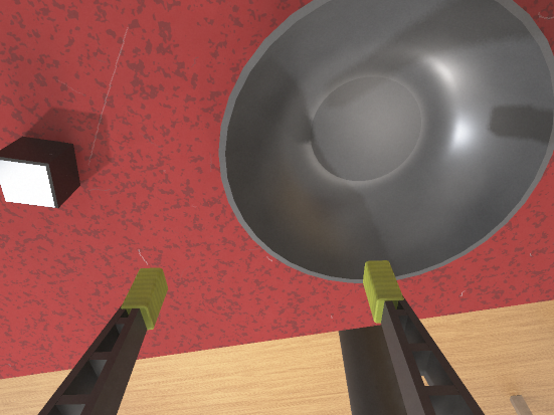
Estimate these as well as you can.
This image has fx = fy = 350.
**Using depth, how far is the bowl at (390, 125) from the cube at (37, 172) (cm)? Leave out the unit.**
18.9

**Estimate how far from the lens the bowl at (390, 125) is. Measure in cm. Leave out the unit.**
19.2

**Give me the depth of the cube at (37, 172). Measure in cm. Leave out the unit.**
18.3

**How far is the spot at (502, 368) from the spot at (160, 177) (cm)? Leave out the unit.**
219.4

